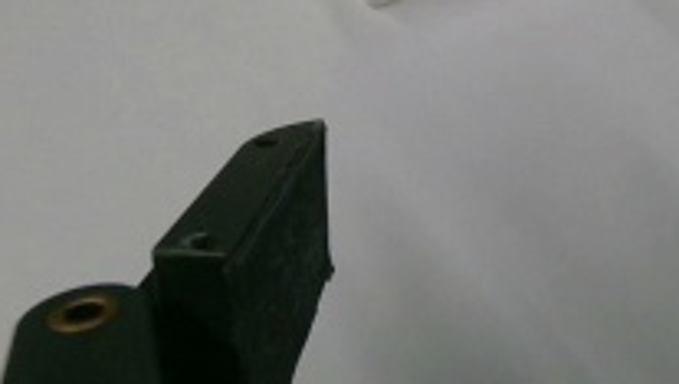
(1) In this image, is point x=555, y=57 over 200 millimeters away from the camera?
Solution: No.
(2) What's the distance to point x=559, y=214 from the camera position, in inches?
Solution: 5.7 inches.
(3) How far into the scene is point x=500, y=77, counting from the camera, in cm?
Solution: 16.5 centimeters.
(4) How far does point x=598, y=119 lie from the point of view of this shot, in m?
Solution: 0.153 meters.
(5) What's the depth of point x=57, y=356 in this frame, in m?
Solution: 0.067 meters.
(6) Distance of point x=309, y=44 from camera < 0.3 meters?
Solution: Yes.
